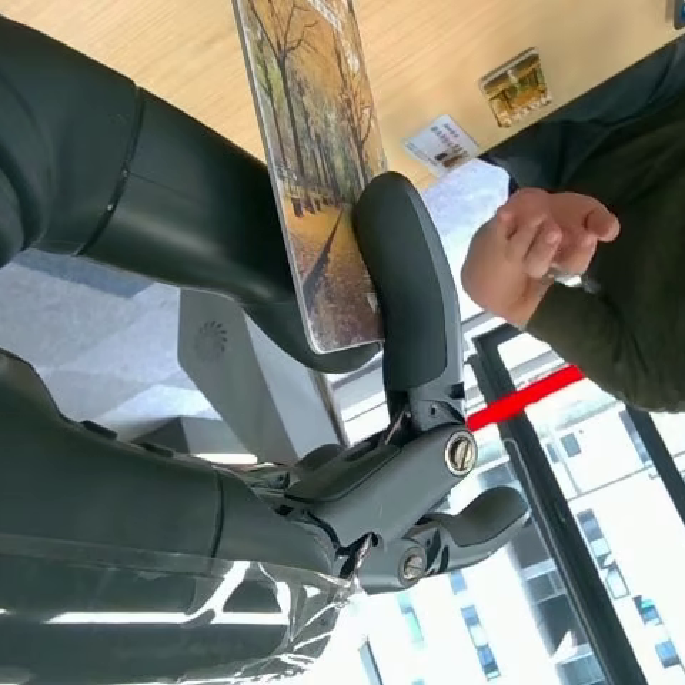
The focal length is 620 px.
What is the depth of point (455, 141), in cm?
61.6
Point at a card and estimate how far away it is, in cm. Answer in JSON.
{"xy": [515, 84], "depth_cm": 56.3}
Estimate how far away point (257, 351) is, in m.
1.311
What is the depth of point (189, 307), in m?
1.387
